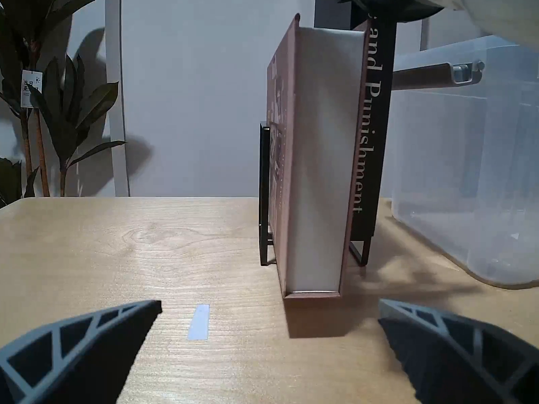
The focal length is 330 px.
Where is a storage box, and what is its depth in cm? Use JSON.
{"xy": [537, 171], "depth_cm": 25.3}
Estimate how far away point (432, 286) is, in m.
0.30
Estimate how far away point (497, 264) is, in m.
0.30
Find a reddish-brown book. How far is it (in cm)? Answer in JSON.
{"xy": [317, 64], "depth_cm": 17.7}
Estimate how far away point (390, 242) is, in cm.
40.8
